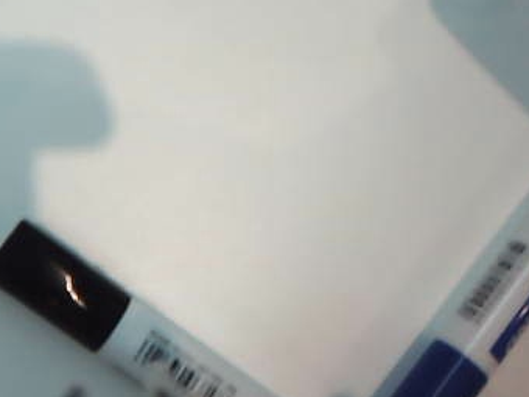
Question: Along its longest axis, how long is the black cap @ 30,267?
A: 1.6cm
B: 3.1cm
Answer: B

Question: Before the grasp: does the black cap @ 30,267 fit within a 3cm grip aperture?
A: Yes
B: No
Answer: A

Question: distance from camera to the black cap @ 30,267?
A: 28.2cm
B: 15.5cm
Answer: B

